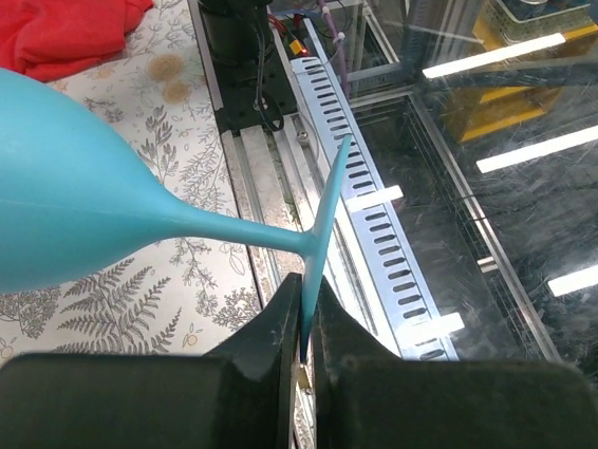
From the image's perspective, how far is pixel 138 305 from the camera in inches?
12.95

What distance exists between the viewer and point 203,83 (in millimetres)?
434

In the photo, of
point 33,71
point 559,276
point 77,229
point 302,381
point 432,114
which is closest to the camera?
point 77,229

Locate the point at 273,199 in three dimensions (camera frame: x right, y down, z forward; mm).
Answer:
(-23, -22, 367)

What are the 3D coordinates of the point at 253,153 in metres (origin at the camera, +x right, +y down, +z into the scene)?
(-0.043, -0.067, 0.390)

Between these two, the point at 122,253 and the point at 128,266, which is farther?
the point at 128,266

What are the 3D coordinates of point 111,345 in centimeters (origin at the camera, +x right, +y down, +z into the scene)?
(-14.4, 9.3, 31.6)

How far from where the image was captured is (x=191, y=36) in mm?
469

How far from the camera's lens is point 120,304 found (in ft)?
1.084

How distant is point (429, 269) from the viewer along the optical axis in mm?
329

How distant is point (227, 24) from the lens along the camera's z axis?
37.9 centimetres

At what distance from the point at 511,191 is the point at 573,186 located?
56 mm

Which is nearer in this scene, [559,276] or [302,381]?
[302,381]

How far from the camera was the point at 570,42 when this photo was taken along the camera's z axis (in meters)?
0.434

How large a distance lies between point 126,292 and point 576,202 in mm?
390

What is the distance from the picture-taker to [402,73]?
1.398 ft

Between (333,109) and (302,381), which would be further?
(333,109)

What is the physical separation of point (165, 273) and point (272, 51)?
0.252m

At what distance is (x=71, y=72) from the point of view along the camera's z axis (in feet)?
1.472

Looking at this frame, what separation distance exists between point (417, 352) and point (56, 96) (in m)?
0.273

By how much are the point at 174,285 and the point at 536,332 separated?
0.284 meters

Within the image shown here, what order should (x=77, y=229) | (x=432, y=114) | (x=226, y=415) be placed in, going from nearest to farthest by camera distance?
(x=226, y=415) < (x=77, y=229) < (x=432, y=114)

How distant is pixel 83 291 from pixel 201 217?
0.827ft
